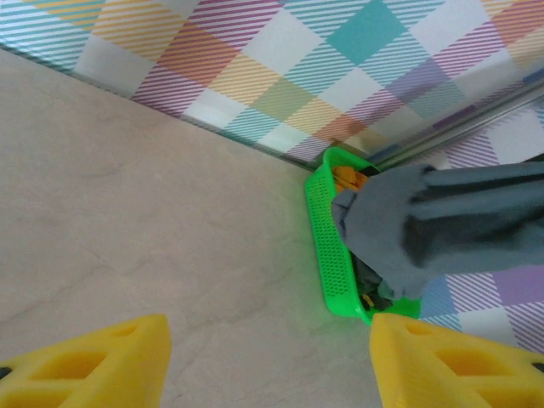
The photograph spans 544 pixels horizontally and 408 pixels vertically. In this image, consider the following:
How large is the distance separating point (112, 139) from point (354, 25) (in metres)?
0.379

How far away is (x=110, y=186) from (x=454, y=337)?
0.455 metres

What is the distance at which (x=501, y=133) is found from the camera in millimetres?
696

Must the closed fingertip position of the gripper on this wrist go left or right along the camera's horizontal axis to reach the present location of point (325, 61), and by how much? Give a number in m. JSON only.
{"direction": "right", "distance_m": 0.090}

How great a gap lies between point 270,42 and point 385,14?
0.162 meters

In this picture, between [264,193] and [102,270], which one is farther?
[264,193]

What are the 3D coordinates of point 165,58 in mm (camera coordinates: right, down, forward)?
(-145, -209, 472)

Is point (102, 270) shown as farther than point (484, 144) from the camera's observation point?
No

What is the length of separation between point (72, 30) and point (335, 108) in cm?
43.7

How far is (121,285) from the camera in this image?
41.2 cm

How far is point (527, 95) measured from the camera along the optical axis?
0.643 metres

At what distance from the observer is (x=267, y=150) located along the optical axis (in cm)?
74.1

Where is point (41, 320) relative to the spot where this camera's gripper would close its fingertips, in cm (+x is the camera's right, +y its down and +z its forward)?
(-23.6, 8.4, 25.1)

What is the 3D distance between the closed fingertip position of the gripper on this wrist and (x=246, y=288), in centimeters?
46.6

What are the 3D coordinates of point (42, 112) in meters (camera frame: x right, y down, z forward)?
(-0.286, -0.118, 0.421)

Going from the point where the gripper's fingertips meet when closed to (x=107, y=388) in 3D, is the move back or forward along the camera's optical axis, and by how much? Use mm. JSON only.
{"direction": "back", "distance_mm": 33}

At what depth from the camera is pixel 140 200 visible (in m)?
0.472

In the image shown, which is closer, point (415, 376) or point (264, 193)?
point (415, 376)

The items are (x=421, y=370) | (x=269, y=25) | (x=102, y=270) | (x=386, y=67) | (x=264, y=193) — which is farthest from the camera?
(x=264, y=193)

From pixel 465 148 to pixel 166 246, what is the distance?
26.48 inches

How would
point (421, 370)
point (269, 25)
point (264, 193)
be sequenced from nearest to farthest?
point (421, 370), point (269, 25), point (264, 193)

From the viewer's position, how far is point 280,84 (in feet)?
1.830

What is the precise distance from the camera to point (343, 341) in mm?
668

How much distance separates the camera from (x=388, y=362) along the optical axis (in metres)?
0.081

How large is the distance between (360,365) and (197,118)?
584 mm

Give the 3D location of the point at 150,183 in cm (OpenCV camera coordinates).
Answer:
(-17.2, -3.3, 49.4)

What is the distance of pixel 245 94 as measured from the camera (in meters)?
0.567
